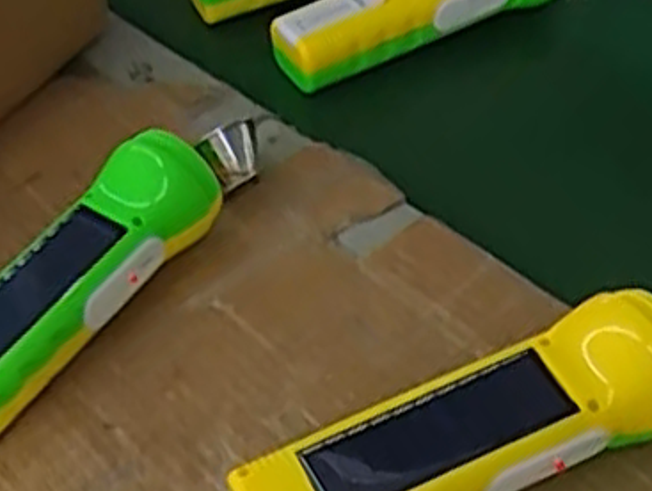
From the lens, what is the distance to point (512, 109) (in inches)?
35.78

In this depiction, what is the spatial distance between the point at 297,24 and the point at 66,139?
0.134 m

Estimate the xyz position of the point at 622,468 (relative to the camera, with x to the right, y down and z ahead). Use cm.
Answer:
(10.6, 8.0, 38.9)

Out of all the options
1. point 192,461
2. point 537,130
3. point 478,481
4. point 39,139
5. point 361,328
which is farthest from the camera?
point 537,130

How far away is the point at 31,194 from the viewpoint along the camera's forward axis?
49.7 cm

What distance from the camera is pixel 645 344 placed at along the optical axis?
372 millimetres

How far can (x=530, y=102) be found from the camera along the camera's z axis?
911mm

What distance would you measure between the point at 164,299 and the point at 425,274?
0.113m

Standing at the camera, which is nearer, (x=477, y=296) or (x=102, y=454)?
(x=102, y=454)

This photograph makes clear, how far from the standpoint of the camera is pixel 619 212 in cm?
95.6

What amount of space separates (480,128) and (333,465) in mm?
606

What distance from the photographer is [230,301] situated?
44.4 centimetres

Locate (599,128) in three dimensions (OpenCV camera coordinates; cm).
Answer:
(23.5, -10.1, 92.3)

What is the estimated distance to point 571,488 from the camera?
1.256ft

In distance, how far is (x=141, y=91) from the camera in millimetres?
544

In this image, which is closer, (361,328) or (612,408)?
(612,408)

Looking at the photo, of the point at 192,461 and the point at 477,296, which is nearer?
the point at 192,461

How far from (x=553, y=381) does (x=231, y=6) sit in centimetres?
31.8

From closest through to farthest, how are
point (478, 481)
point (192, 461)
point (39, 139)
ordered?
point (478, 481) < point (192, 461) < point (39, 139)

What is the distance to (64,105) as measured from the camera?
524 millimetres

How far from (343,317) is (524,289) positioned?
0.253 feet

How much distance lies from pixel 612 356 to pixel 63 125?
0.291 meters

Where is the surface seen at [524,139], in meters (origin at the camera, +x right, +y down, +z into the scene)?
(0.173, -0.093, 0.926)
